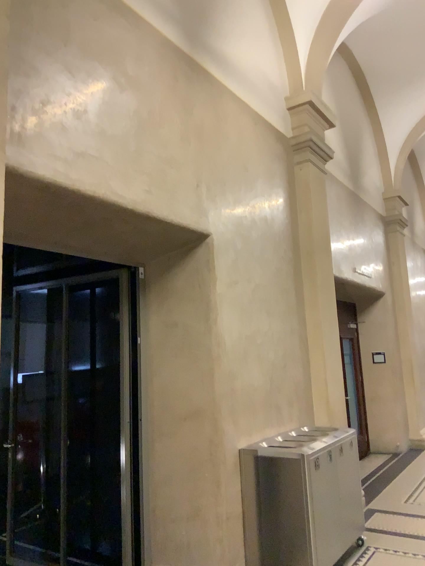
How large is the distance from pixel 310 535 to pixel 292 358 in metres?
1.74

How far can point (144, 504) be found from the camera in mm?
3684

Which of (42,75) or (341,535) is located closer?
(42,75)

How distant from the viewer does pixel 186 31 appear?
3.95 m

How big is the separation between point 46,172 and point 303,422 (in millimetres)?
3611

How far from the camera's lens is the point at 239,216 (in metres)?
4.30

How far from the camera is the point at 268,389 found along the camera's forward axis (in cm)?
429

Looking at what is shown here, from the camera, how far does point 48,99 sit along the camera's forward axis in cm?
262

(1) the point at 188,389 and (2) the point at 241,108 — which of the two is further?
(2) the point at 241,108

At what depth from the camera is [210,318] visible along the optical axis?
3.76 m

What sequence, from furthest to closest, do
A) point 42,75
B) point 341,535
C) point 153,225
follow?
point 341,535 → point 153,225 → point 42,75

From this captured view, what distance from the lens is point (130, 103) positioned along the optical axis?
3.23 meters

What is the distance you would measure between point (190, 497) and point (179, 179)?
2.43 metres

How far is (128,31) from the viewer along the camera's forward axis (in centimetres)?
330

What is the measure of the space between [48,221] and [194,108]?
5.64 ft

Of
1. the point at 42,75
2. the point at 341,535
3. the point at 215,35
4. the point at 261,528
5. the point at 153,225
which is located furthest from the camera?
the point at 215,35

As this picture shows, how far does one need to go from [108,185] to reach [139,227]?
0.47 metres

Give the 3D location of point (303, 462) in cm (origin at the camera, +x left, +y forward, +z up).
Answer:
(-68, 347, -137)

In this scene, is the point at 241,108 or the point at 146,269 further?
the point at 241,108

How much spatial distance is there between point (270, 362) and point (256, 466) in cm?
95

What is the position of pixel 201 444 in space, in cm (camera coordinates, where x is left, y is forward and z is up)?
(8, 362, -129)

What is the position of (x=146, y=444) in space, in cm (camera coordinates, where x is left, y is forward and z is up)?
(52, 376, -134)

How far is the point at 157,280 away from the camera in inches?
155
